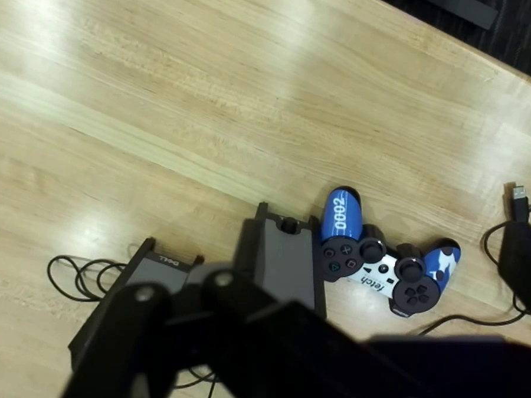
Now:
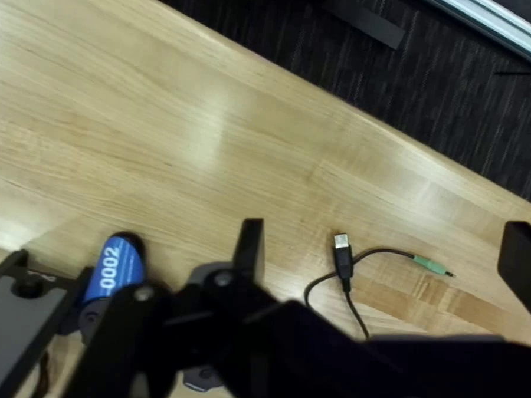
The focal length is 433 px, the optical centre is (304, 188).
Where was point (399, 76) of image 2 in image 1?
hidden
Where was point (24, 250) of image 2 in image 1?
[264, 202]
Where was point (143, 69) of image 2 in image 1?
[362, 54]
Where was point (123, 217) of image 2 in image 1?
[338, 175]
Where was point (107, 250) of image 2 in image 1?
[334, 200]
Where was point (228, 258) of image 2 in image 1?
[419, 208]
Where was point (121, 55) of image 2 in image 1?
[346, 43]
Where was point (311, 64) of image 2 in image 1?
hidden
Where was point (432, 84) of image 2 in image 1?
[523, 62]
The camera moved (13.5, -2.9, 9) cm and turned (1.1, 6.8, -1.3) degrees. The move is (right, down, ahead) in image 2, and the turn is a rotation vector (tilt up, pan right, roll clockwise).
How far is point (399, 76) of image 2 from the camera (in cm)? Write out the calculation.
In image 1: hidden, so can't triangulate
Depth by eye ≈ 136.6 cm
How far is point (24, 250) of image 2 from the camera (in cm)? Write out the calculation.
In image 1: (264, 202)
Lens distortion: small
Corrected for the turn = (264, 202) rotated by (-1.1, -6.8, 1.3) degrees = (211, 209)
Shift in x = 211 - 24 = 187 px
Pixels from centre = 211 - 304 = -93 px
Depth = (focal length × move right - pixels from centre × move ahead) / shift = (433 × 13.5 - (-93) × 9) / 187 = (5845.5 - (-837)) / 187 = 6682.5 / 187 = 35.7 cm
